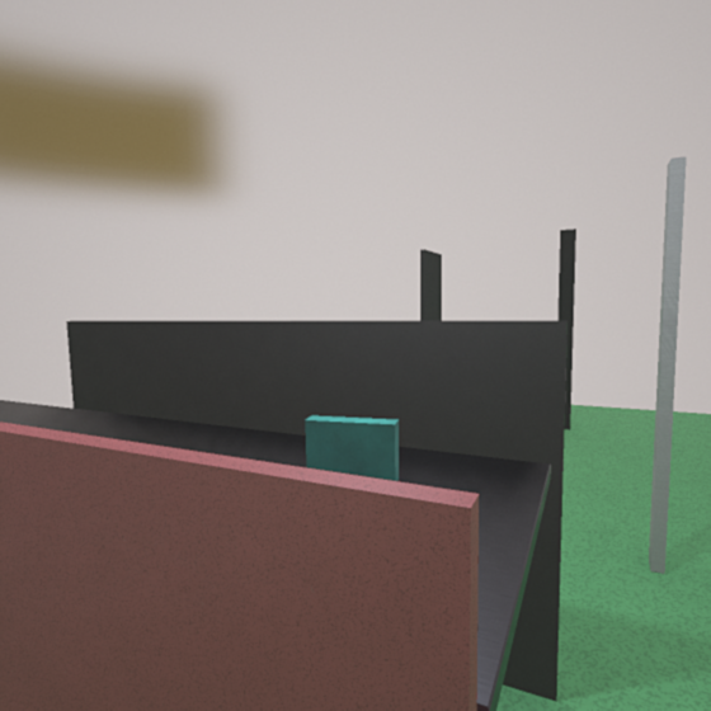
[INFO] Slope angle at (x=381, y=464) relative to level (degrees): 90
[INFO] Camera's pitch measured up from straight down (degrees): 84
